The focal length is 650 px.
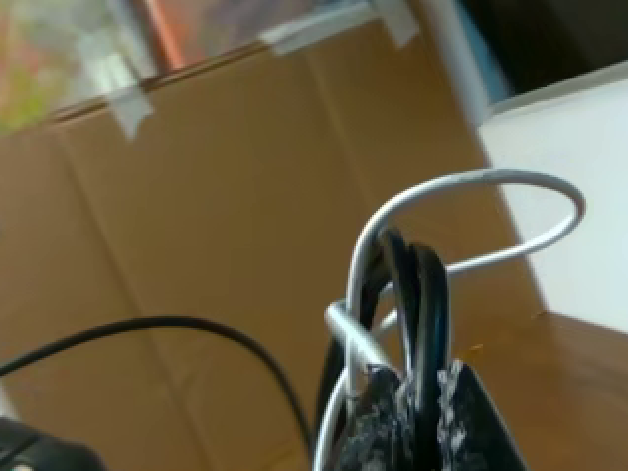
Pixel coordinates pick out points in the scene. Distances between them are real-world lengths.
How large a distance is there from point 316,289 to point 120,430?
0.345 metres

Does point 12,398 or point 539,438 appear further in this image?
point 12,398

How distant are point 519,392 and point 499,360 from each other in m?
0.123

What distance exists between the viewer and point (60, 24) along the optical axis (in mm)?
968

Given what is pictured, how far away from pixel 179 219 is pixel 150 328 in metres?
0.165

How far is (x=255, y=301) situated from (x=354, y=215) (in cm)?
20.5

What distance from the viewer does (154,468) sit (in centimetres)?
101.4

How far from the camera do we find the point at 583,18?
1.103 m

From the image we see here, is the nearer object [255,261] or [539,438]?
[539,438]

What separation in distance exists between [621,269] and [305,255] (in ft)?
1.568

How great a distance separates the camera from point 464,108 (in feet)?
3.541

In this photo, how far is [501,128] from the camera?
3.318 ft

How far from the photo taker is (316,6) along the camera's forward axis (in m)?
1.034

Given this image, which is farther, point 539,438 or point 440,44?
point 440,44

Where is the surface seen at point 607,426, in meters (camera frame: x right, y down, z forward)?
(0.338, 0.221, 0.717)

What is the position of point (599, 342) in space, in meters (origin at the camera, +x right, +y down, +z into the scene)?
(0.421, 0.160, 0.912)

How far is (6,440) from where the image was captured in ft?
1.041

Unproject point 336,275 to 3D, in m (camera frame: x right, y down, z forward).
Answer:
(0.041, 0.063, 1.053)

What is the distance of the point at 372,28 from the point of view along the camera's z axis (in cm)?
104.4

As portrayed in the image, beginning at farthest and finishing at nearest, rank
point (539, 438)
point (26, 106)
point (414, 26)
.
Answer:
point (414, 26) → point (26, 106) → point (539, 438)

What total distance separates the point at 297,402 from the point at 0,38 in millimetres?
683

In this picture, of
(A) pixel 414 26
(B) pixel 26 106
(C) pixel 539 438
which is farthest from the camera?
(A) pixel 414 26

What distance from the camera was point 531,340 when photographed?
3.364 ft
